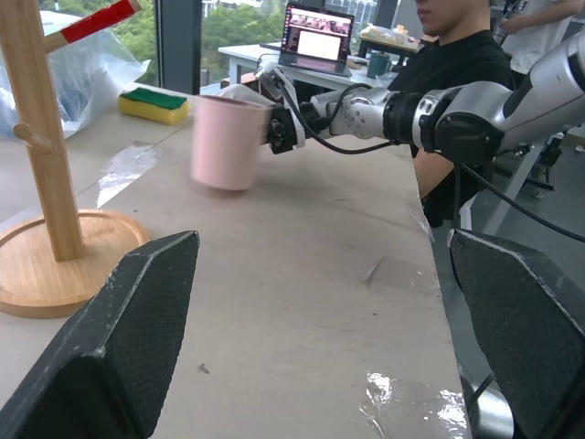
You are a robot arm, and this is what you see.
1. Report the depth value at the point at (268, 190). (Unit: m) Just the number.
0.450
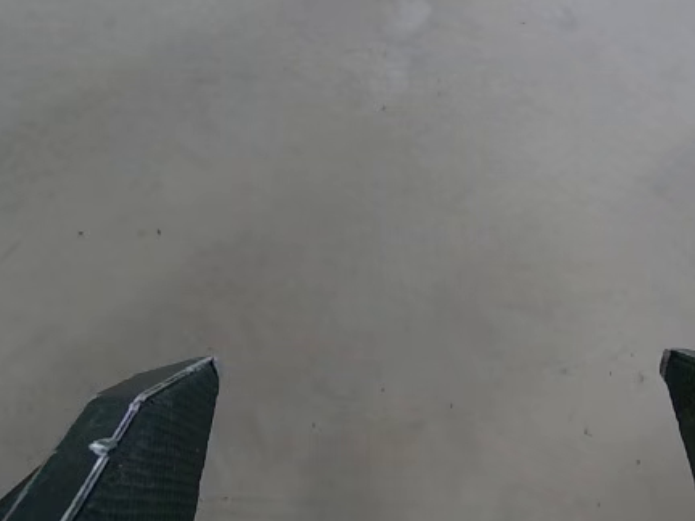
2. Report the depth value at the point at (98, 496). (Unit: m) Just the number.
0.064
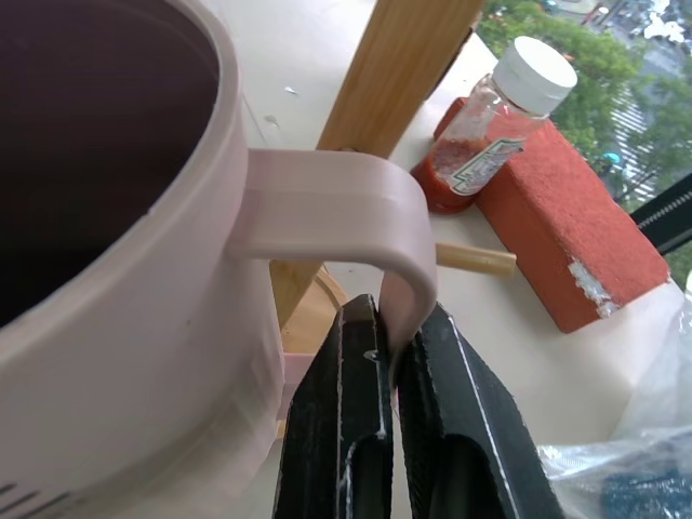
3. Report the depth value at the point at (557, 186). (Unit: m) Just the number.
0.361
